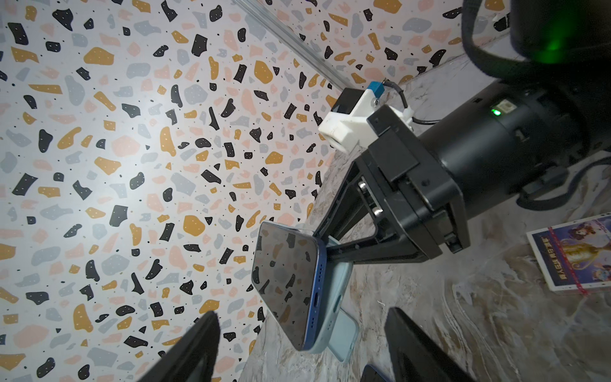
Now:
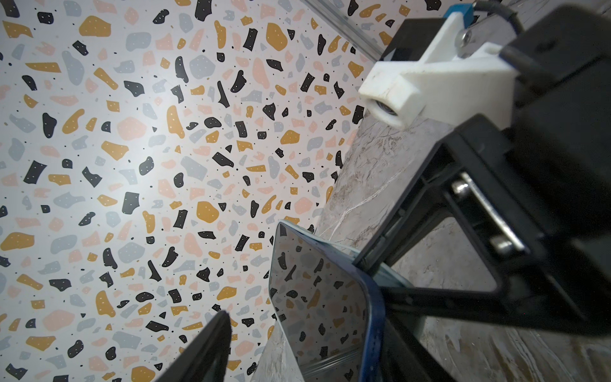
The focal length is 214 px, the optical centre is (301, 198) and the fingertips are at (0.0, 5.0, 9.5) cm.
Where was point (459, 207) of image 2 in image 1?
[364, 197]
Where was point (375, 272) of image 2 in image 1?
[326, 242]
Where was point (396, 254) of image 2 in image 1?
[339, 232]
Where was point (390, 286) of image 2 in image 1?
[331, 246]
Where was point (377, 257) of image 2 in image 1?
[325, 230]
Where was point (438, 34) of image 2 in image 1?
[360, 100]
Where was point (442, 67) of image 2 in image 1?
[361, 119]
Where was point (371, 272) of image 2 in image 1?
[323, 240]
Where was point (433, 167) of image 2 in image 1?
[352, 174]
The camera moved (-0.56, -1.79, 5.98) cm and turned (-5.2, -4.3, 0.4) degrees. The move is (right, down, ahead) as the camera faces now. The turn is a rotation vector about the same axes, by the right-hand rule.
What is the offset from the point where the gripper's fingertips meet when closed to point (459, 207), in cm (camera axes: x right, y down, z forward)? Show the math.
Match in image 1: (364, 197)
Lens distortion: small
Corrected for the turn = (364, 197) rotated by (5.2, 4.3, -0.4) degrees = (382, 177)
Parallax in x = 382 − 459 = -77 px
Pixels from centre = 382 − 301 = 81 px
Depth = (focal length × move right − pixels from centre × move ahead) ÷ parallax = (214 × (-0.56) − 81 × 5.98) ÷ (-77) = (-119.84 − 484.38) ÷ (-77) = -604.22 ÷ (-77) = 7.8 cm
Right of the camera = (x − centre x) × depth ÷ focal length = (459 − 301) × 7.8 ÷ 214 = 5.8 cm
Down from the camera = (y − centre y) × depth ÷ focal length = (207 − 198) × 7.8 ÷ 214 = 0.3 cm
Offset = (right, down, depth) − fingertips = (5.8, 0.3, 7.8) − (0.0, 5.0, 9.5) = (5.8, -4.7, -1.7) cm
Would closing now pinch that exact spot? no
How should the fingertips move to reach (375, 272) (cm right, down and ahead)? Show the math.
Match in image 1: (326, 242)
Lens distortion: small
Corrected for the turn = (326, 242) rotated by (5.2, 4.3, -0.4) degrees = (342, 222)
Parallax in y = 222 − 272 = -50 px
Pixels from centre = 222 − 198 = 24 px
Depth = (focal length × move down − pixels from centre × move ahead) ÷ parallax = (214 × (-1.79) − 24 × 5.98) ÷ (-50) = (-383.06 − 143.52) ÷ (-50) = -526.58 ÷ (-50) = 10.5 cm
Right of the camera ≈ 3.6 cm
Down from the camera ≈ 3.4 cm
Offset = (right, down, depth) − fingertips = (3.6, 3.4, 10.5) − (0.0, 5.0, 9.5) = (3.6, -1.6, 1.0) cm
Would closing now pinch that exact spot? no
